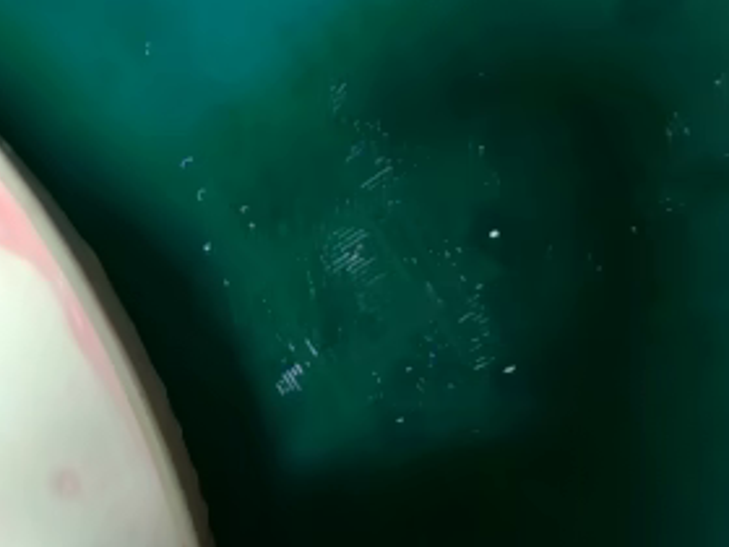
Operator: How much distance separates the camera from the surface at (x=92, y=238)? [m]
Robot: around 0.094 meters
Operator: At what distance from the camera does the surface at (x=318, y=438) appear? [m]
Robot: around 0.092 meters
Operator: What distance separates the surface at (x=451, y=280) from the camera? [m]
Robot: around 0.088 meters
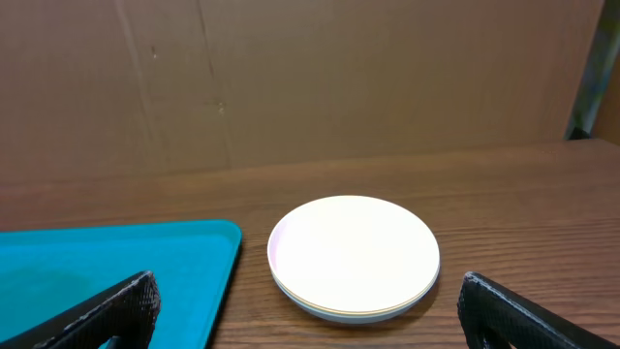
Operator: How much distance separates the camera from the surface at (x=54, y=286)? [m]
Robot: around 0.367 meters
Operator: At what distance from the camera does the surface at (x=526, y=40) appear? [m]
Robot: around 0.534 meters
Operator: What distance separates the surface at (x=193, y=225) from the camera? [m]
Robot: around 0.435 meters
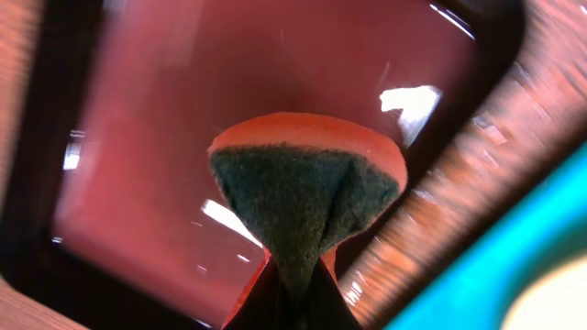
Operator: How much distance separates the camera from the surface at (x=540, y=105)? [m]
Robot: around 0.151 meters
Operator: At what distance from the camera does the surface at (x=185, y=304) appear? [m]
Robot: around 0.223 meters
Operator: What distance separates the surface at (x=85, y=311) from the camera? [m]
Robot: around 0.198 meters
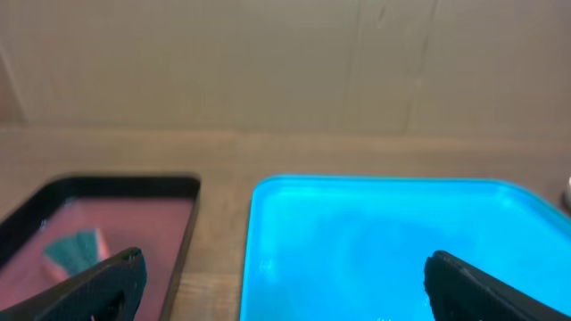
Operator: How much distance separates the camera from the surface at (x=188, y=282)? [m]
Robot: around 0.284 meters
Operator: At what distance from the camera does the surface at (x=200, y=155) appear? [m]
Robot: around 0.511 meters
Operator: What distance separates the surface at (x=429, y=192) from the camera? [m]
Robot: around 0.434 meters
